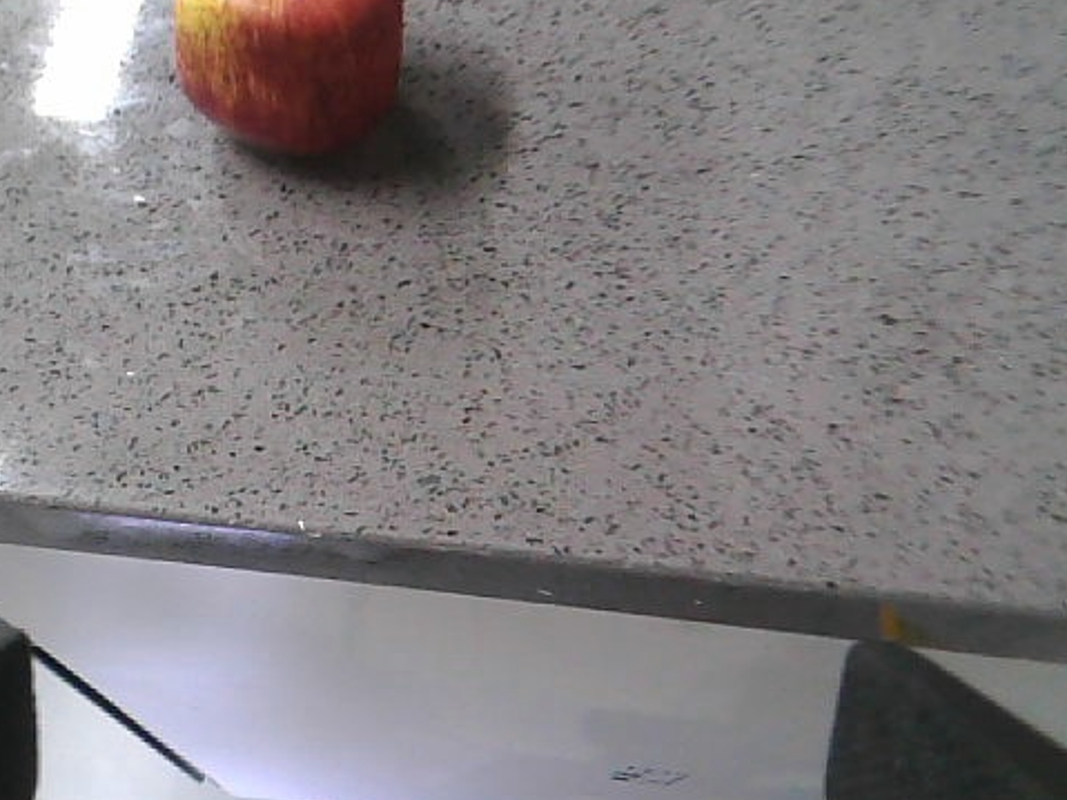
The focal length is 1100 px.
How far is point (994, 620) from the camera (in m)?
0.291
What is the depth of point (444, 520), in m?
0.292
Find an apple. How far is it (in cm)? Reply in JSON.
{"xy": [292, 43], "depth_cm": 29.9}
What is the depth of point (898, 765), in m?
0.099
